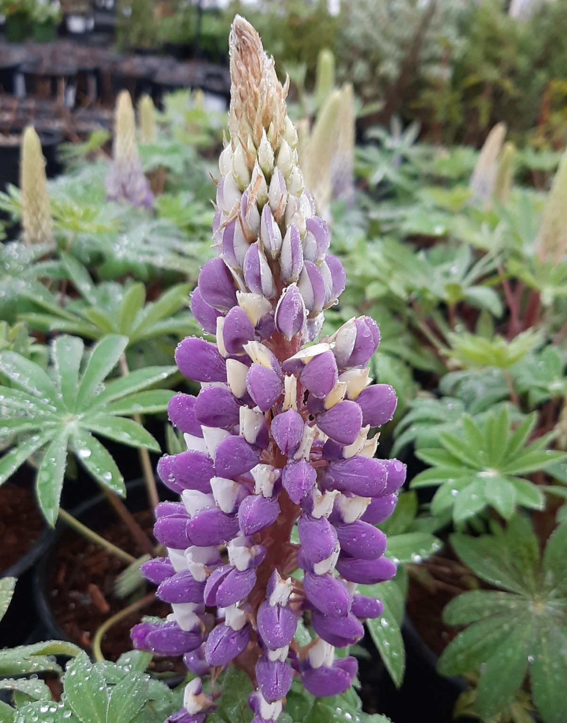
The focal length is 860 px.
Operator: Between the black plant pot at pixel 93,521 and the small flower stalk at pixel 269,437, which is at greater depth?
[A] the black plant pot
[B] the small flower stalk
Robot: A
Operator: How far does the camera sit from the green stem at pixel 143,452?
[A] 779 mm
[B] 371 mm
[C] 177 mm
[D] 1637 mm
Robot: B
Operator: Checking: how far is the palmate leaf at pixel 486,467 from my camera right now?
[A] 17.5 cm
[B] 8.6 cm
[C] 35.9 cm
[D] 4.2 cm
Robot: C
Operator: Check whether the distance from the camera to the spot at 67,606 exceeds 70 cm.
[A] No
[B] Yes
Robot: A
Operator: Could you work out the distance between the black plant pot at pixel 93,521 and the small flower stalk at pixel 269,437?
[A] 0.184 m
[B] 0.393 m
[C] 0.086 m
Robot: A
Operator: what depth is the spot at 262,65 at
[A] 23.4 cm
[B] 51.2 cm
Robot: A
